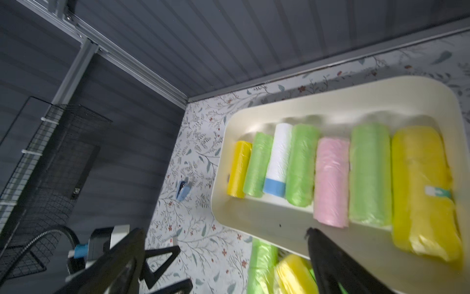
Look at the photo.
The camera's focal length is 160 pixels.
### A person stands in front of the camera, facing it. Which of their hands, left or right, is nearer to the pink roll at (332, 166)?
A: left
B: right
A

### If a spotlight sweeping sideways lit the yellow roll at (242, 155) first and then the pink roll at (332, 166), which way was it moving, right or left?
A: right
B: left
A

### If someone blew on the light green roll at (306, 134) from the side facing the middle of the photo, which way would it drift in the image, right or left?
A: right
B: left
A

### If this photo were rotated 90 degrees counterclockwise, would the storage box at (402, 101) end up nearer the top or bottom?
A: bottom
B: top
B

